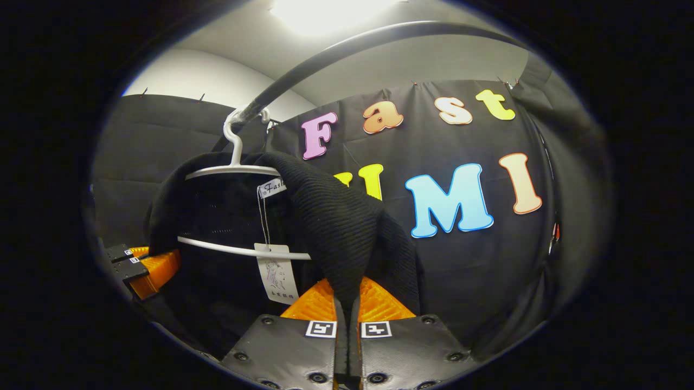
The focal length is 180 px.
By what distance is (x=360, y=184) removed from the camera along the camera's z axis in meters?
0.81

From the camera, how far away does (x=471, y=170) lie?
0.57m

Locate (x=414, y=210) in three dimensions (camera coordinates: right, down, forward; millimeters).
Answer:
(268, 54, 668)

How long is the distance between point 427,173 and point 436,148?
139mm

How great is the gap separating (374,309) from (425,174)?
69.5cm

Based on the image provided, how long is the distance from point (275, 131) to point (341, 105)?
1.955ft

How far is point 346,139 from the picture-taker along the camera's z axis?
0.90 meters

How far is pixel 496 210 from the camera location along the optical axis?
1.627 feet

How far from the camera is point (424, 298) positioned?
1.797ft

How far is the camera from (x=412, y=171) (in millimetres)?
702

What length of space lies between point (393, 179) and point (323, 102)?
2.31 metres

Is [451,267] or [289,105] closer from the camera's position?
[451,267]

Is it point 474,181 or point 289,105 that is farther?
point 289,105

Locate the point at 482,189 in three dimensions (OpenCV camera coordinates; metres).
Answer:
(0.535, -0.043, 0.542)

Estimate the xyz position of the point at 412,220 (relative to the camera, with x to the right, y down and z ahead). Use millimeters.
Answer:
(260, 96, 662)

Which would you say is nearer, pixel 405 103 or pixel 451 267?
pixel 451 267

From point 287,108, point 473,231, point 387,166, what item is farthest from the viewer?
point 287,108

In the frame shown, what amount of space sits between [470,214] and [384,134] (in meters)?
0.58

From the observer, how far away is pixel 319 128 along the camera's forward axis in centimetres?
101.2

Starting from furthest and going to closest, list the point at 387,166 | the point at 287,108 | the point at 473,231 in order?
the point at 287,108
the point at 387,166
the point at 473,231

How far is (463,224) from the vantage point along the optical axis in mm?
560

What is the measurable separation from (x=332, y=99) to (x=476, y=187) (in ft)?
8.15

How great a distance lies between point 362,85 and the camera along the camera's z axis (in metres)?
1.91
